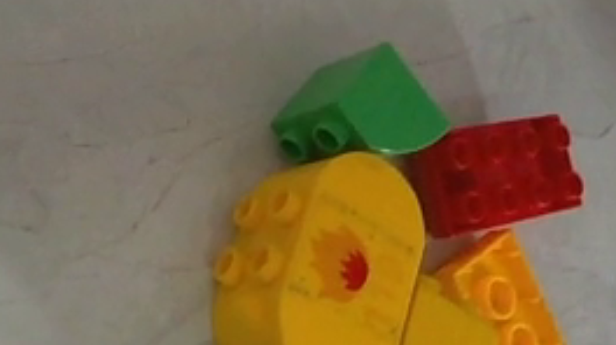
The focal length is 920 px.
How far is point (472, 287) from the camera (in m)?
0.282
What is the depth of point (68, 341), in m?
0.223
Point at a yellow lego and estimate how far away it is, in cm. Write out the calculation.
Position in the image: (316, 276)
Opposite edges: (225, 251), (410, 288)
Span in pixels = √((410 − 225)² + (288 − 251)²) = 189 px
Real span ≈ 4.9 cm
Depth = focal length × real span ÷ span in pixels = 920 × 4.9 ÷ 189 = 23.9 cm
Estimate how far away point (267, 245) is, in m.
0.229
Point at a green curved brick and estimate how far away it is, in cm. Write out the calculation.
Position in the image: (362, 101)
Opposite edges: (281, 144), (424, 87)
Span in pixels = √((424 − 281)² + (144 − 87)²) = 154 px
Real span ≈ 4.4 cm
Depth = focal length × real span ÷ span in pixels = 920 × 4.4 ÷ 154 = 26.3 cm
